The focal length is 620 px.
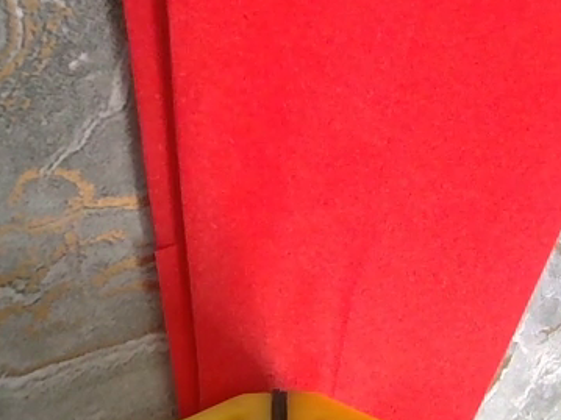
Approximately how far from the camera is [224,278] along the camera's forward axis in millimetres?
85

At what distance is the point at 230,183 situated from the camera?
83 millimetres

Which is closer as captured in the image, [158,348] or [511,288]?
[158,348]

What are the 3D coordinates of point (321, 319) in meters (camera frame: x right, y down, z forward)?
(0.006, 0.017, 0.096)

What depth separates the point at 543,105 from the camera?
128 mm

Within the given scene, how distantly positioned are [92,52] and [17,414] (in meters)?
0.045

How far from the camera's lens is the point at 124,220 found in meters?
0.078

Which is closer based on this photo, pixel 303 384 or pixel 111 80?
pixel 111 80

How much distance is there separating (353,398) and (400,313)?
0.017 metres

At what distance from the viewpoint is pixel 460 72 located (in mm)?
111

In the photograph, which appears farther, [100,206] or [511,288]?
[511,288]

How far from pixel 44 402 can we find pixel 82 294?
1.4cm

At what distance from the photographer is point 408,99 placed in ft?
0.340

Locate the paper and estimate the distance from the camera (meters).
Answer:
[368,91], 0.097 meters

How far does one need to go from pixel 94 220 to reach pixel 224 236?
0.018m

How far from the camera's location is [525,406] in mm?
140

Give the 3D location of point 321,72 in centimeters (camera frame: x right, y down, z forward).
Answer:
(0.6, -2.0, 9.0)

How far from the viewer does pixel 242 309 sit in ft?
0.286
